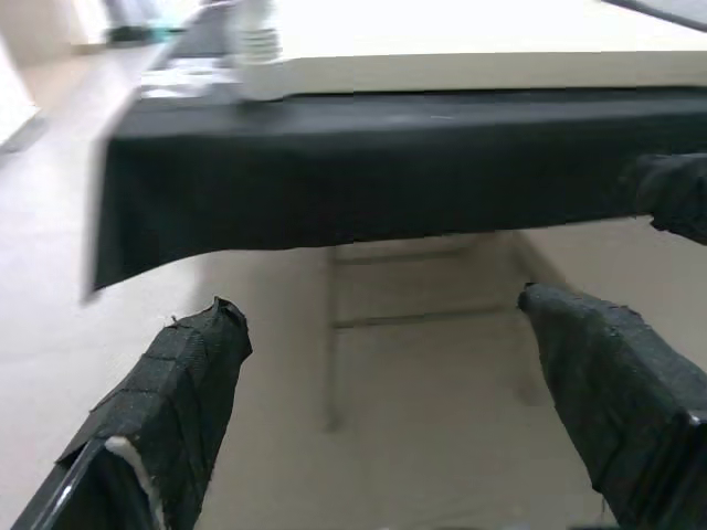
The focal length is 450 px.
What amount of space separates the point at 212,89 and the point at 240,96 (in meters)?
0.050

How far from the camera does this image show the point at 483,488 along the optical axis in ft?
2.795

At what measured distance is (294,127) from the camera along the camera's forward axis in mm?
371

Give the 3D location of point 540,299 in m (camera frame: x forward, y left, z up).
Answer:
(0.099, -0.041, -0.008)

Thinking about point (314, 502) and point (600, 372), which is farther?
point (314, 502)

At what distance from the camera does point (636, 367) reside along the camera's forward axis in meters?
0.068

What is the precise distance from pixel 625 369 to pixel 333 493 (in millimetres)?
893

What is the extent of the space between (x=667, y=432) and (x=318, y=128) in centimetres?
34.6

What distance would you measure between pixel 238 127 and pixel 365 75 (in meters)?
0.133

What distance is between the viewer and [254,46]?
1.263 ft

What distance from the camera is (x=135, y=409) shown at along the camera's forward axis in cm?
6.4

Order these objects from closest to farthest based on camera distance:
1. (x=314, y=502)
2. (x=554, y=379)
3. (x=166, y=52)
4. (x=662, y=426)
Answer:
(x=662, y=426) < (x=554, y=379) < (x=166, y=52) < (x=314, y=502)

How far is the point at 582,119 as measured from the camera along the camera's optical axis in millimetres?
396

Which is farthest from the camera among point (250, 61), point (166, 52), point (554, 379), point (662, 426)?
point (166, 52)

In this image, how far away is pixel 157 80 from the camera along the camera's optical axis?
18.96 inches

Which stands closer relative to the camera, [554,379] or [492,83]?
[554,379]

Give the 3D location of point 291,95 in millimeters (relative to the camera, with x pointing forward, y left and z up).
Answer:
(423, 63, 159)

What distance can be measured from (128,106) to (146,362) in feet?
1.367

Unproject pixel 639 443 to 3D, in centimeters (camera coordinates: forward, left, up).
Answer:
(6.6, -4.2, -2.7)

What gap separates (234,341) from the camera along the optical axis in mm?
96

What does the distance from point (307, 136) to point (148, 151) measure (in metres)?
0.126

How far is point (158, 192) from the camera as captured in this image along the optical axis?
363mm

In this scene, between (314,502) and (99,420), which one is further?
(314,502)
